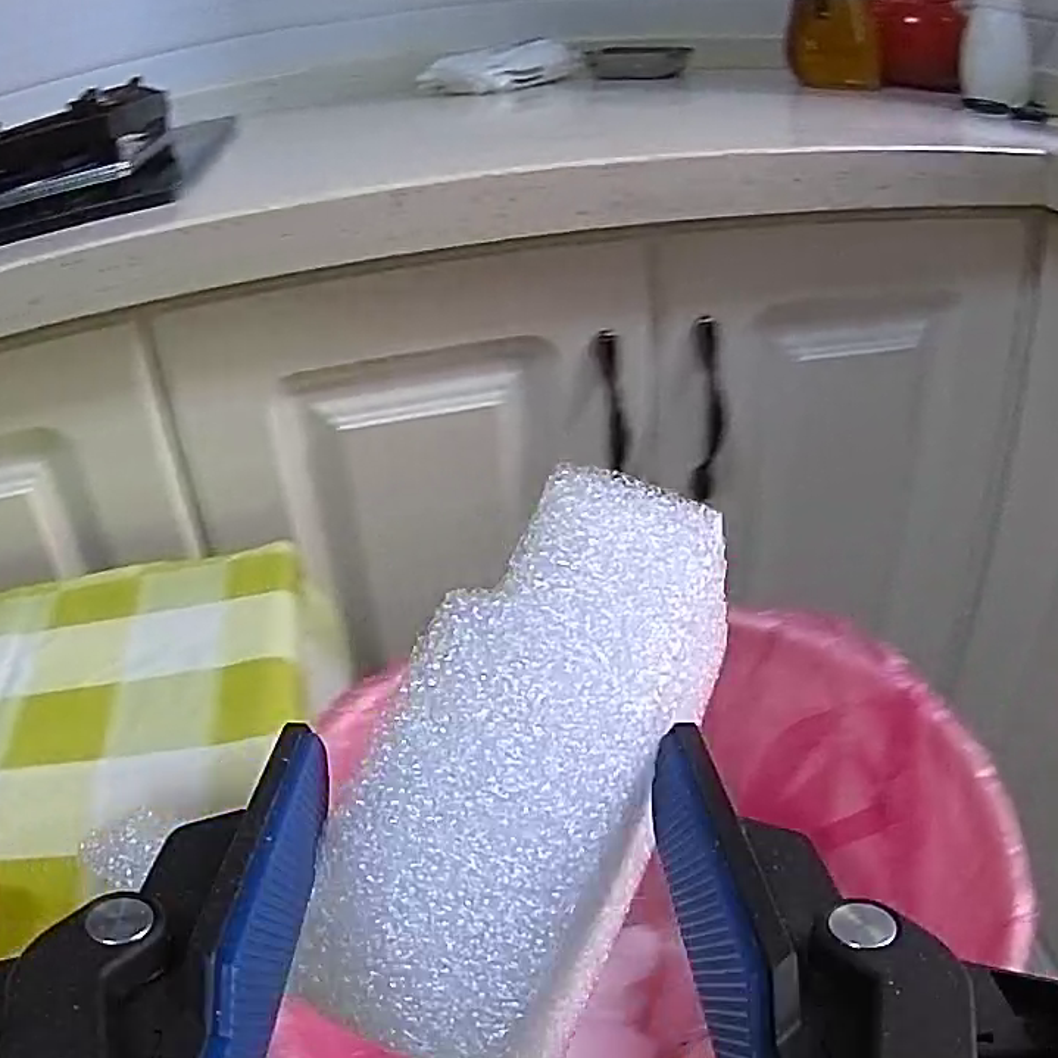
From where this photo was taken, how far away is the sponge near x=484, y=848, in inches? 4.0in
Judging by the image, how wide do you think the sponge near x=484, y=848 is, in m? 0.035m
